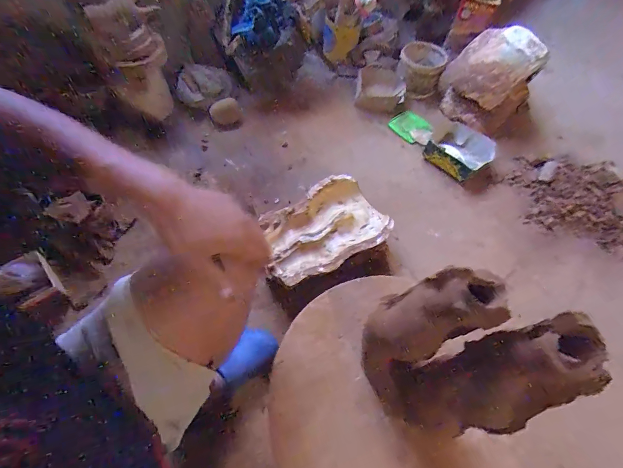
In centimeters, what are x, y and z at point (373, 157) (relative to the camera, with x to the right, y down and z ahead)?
(22.9, -28.1, 121.0)

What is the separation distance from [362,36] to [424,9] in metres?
0.298

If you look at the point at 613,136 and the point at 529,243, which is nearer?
the point at 529,243

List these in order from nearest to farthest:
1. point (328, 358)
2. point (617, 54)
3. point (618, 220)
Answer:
1. point (328, 358)
2. point (618, 220)
3. point (617, 54)

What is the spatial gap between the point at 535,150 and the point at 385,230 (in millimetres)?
768

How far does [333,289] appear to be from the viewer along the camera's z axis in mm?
604

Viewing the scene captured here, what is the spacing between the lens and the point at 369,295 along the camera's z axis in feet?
1.964

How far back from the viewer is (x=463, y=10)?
1.340m

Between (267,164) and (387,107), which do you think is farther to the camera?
(387,107)

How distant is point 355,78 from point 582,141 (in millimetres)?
916

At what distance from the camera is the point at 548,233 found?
103.6cm

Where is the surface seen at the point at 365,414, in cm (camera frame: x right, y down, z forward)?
(8.5, 28.0, 51.8)

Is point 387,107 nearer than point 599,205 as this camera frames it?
No

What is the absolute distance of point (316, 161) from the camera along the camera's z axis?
119.1 centimetres

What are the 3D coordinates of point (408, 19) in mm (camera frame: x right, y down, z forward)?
(416, -916, 1405)

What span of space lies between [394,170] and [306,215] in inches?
18.06

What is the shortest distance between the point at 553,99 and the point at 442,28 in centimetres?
54.6

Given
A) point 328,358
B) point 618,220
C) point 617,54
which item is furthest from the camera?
point 617,54

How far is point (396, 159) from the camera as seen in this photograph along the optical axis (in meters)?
1.192

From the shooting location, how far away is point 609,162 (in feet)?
4.029

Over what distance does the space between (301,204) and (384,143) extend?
1.736 ft

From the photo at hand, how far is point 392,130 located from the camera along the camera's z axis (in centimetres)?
127.0

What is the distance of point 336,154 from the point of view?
4.043ft
